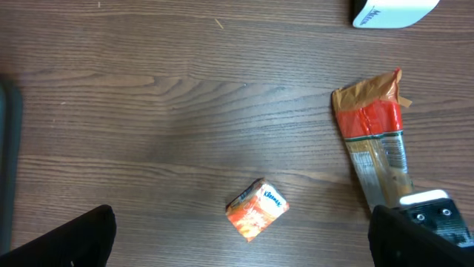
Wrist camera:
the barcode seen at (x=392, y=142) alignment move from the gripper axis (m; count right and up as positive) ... [0.187, -0.063]
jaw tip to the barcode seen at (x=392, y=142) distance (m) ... 0.271
